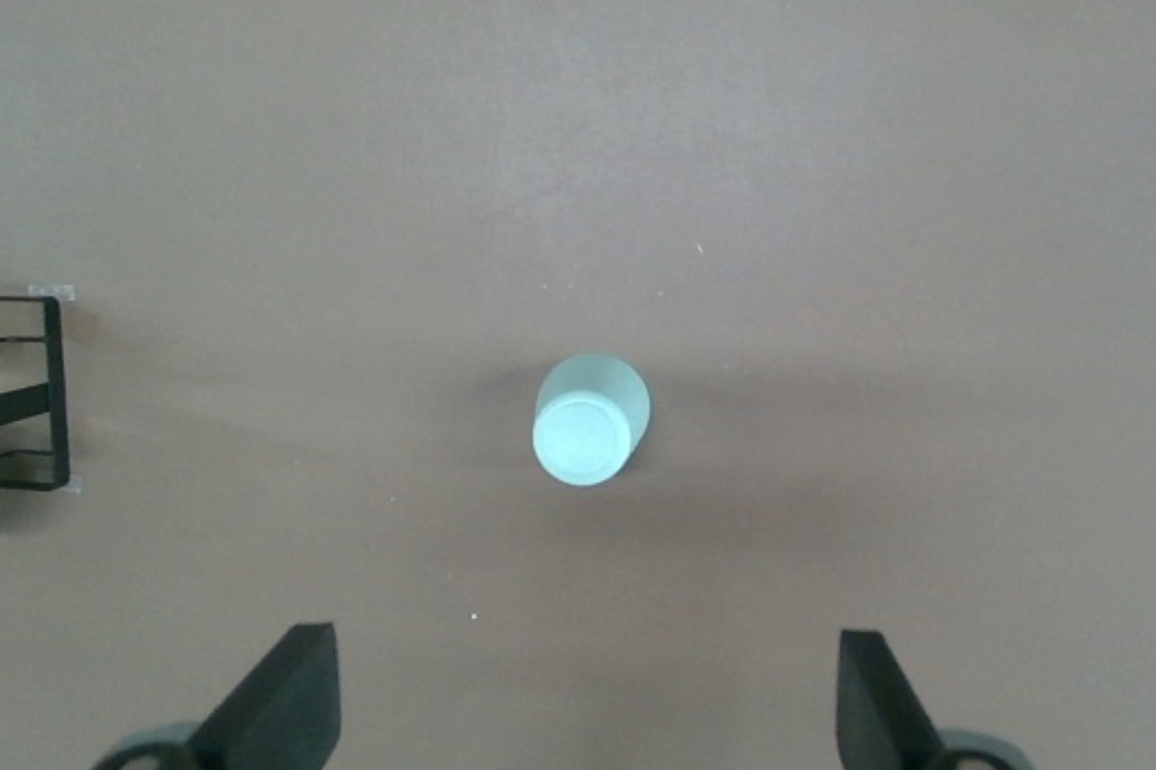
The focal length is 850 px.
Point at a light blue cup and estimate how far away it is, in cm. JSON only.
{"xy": [595, 404], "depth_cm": 48.4}
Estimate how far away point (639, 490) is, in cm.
58.2
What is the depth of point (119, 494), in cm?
58.5
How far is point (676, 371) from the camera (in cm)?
57.0
